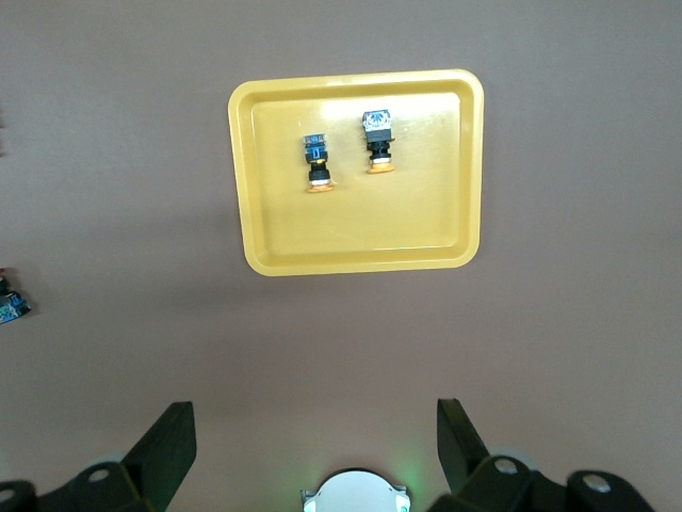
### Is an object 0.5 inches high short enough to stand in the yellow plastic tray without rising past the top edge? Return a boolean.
true

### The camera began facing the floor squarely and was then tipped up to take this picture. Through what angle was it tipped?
15°

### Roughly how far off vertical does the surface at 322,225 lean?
89°

